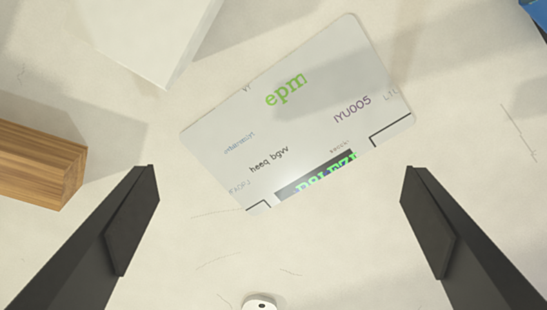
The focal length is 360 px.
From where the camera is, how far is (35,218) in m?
0.178

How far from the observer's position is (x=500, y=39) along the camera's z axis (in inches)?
5.26

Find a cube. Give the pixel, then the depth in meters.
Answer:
[144,33], 0.102 meters

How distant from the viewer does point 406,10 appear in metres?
0.130

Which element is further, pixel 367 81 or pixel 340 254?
pixel 340 254

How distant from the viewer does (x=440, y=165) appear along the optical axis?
16.0 centimetres

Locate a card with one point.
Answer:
[300, 119]

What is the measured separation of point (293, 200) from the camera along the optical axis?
0.171 metres

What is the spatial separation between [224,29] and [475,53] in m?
0.095

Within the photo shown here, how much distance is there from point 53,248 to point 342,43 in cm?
17.5

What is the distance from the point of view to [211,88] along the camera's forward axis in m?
0.145

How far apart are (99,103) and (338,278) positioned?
0.479 ft

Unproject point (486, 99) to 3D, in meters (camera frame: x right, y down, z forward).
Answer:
(0.086, -0.022, 0.145)

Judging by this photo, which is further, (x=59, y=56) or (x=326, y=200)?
(x=326, y=200)

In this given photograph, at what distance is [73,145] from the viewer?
15.5cm

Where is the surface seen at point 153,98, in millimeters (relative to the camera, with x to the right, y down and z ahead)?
(-49, -23, 147)

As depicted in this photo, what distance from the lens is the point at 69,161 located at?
0.479 feet

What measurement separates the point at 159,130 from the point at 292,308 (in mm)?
127

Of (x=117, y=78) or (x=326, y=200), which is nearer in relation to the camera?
(x=117, y=78)
